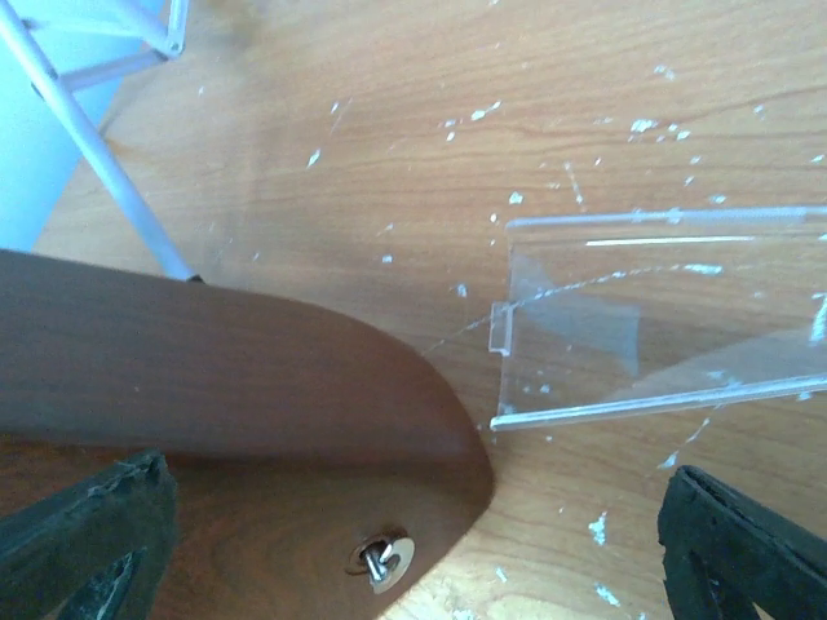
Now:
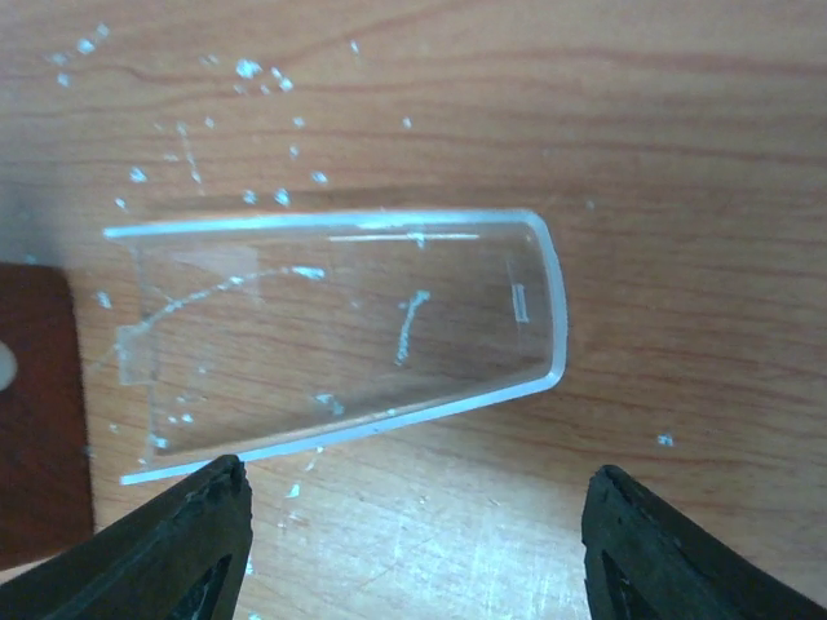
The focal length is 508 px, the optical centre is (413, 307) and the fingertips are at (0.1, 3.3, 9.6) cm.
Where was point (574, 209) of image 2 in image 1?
out of view
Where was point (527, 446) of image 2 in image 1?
out of view
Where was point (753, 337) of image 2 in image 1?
out of view
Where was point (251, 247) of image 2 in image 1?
[640, 247]
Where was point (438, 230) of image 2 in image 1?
out of view
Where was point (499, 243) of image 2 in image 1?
out of view
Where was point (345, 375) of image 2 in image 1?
[745, 354]
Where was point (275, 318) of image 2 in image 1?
[662, 305]
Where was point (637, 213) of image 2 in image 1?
out of view
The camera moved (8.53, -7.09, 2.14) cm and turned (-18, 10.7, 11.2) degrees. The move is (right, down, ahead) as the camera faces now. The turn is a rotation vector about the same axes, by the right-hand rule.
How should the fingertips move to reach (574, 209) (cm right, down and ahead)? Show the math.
Same point in image 1: out of view, so can't triangulate
Depth ≈ 11.5 cm
Right of the camera = (x − centre x) × depth ÷ focal length = (574 − 413) × 11.5 ÷ 508 = 3.6 cm
Down from the camera = (y − centre y) × depth ÷ focal length = (209 − 307) × 11.5 ÷ 508 = -2.2 cm
From the fingertips = (right, down, depth) − fingertips = (3.6, -2.2, 11.5) − (0.1, 3.3, 9.6) = (3.5, -5.5, 1.9) cm
Between the fingers? no
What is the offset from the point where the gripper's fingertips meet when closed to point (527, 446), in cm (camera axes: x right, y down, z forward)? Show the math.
Same point in image 1: out of view, so can't triangulate
Depth ≈ 11.9 cm
Right of the camera = (x − centre x) × depth ÷ focal length = (527 − 413) × 11.9 ÷ 508 = 2.7 cm
Down from the camera = (y − centre y) × depth ÷ focal length = (446 − 307) × 11.9 ÷ 508 = 3.3 cm
From the fingertips = (right, down, depth) − fingertips = (2.7, 3.3, 11.9) − (0.1, 3.3, 9.6) = (2.6, 0.0, 2.3) cm
Between the fingers? no
